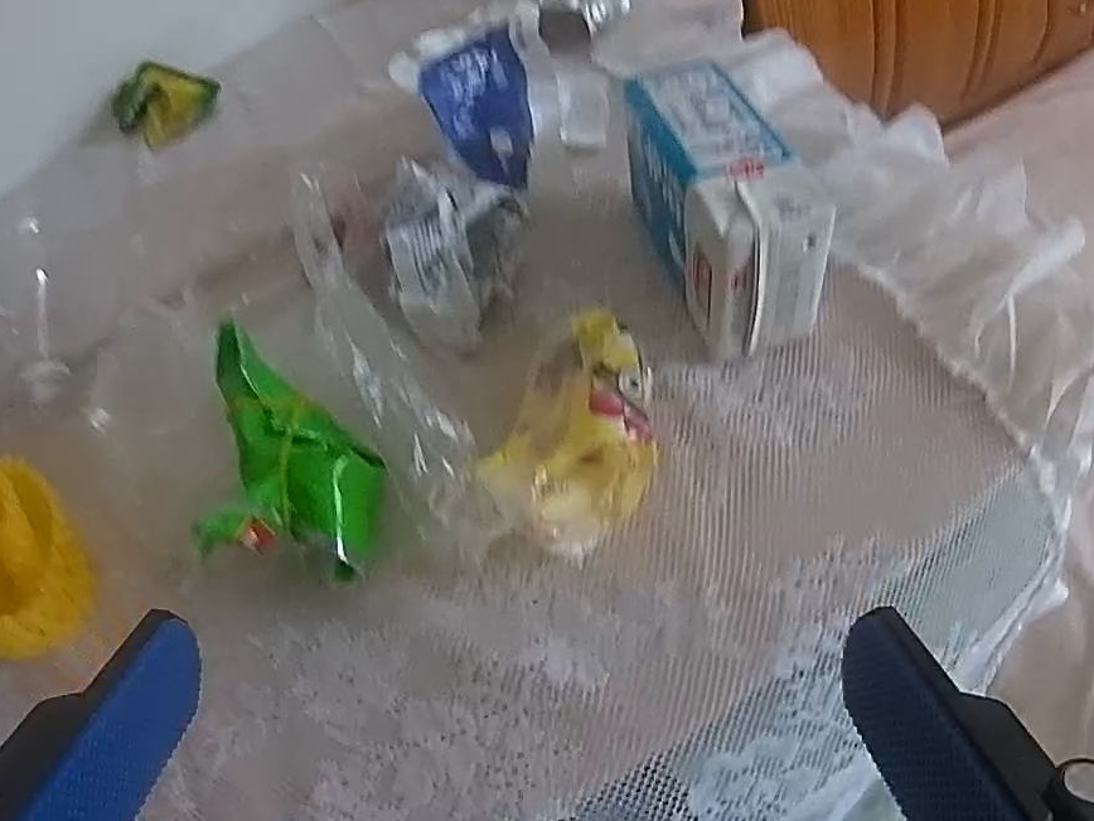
Question: Is the yellow wrapper at (585,434) too wide for a 10 cm grip?
Answer: no

Question: Horizontal position check: is the green wrapper at (289,459) right or left of the yellow wrapper at (585,434) in the image?
Answer: left

Question: Hey, how would you shift the yellow wrapper at (585,434) so it ends up where the milk carton at (724,201) is? Use the camera's left/right, up/down and forward/back.
Answer: right 5 cm, up 7 cm and forward 1 cm

Question: To reach the crumpled silver wrapper at (446,245), which vertical direction in the picture must the green wrapper at (289,459) travel?
Answer: up

Question: From the blue pouch at (478,100) to the crumpled silver wrapper at (446,245): what is the 3D move in camera-relative left/right, up/down and forward/back?
Answer: left 1 cm, down 8 cm and back 5 cm

